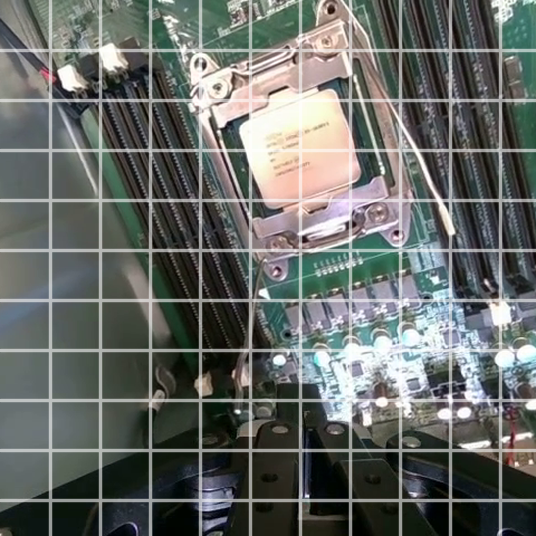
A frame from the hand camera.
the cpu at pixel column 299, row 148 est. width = 4 cm.
